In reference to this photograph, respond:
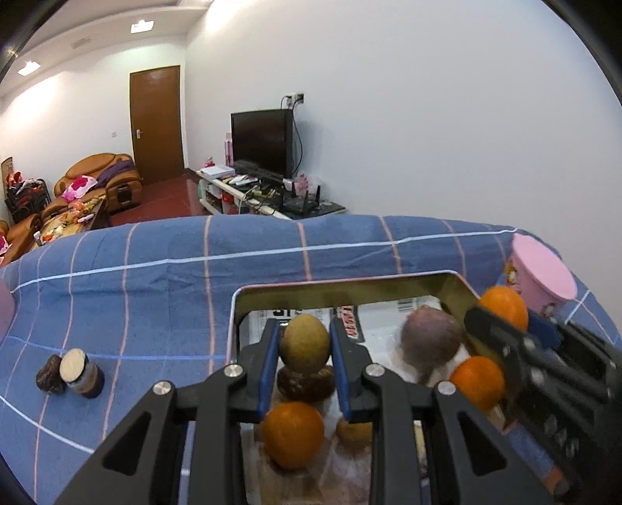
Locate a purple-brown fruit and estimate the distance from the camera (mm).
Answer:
(430, 344), 141 mm

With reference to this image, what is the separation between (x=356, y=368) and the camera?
81mm

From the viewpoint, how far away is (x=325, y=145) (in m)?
1.257

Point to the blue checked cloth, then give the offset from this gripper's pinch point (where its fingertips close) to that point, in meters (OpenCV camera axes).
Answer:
(156,295), offset (-0.134, -0.008, 0.055)

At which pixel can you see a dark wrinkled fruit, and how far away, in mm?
(305, 385), 125 mm

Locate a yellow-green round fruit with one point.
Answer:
[305,349]

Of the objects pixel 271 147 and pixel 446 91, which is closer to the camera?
pixel 446 91

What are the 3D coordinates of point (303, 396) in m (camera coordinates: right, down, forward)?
(0.000, 0.076, 0.123)

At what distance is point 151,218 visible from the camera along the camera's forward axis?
220.3 cm

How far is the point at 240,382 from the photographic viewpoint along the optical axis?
0.074 metres

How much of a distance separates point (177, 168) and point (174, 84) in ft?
5.187

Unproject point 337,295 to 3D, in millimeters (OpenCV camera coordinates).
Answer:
(27, 24, 191)

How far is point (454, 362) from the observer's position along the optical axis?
163mm

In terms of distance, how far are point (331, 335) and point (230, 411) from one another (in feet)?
0.202

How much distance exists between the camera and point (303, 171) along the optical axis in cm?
147.2

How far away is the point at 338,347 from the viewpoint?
94 millimetres

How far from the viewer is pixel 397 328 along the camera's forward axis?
0.640 ft

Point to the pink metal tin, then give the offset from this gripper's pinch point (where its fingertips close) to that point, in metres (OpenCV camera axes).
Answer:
(350, 286), offset (0.037, -0.018, 0.056)

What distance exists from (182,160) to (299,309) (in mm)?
4395

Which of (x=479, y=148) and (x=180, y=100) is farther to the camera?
(x=180, y=100)

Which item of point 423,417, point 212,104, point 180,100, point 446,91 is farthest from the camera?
point 180,100

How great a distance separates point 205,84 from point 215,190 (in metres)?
1.765
